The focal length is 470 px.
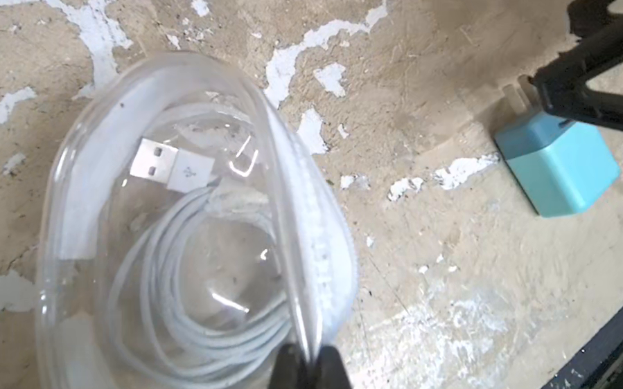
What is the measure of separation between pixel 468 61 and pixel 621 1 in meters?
0.072

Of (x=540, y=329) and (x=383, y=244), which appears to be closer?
(x=383, y=244)

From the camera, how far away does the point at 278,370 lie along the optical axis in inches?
3.57

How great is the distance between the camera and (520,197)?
0.236m

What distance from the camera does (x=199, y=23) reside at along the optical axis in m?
0.190

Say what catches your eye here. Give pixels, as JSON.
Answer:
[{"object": "coiled white cable", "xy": [199, 276]}]

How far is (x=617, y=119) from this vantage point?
149 millimetres

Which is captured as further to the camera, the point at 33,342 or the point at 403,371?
the point at 403,371

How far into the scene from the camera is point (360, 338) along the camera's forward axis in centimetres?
19.3

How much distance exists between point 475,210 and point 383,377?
0.082 m

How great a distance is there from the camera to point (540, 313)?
0.748 feet

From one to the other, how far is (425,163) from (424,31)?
0.219ft

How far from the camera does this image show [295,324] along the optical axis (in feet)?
0.310

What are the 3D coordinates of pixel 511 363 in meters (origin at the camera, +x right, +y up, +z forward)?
(0.086, -0.066, 0.217)

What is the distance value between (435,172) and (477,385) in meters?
0.084

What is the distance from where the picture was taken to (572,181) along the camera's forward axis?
0.702 ft

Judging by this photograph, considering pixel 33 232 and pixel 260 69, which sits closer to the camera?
pixel 33 232

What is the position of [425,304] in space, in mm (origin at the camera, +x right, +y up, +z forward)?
(48, -42, 206)
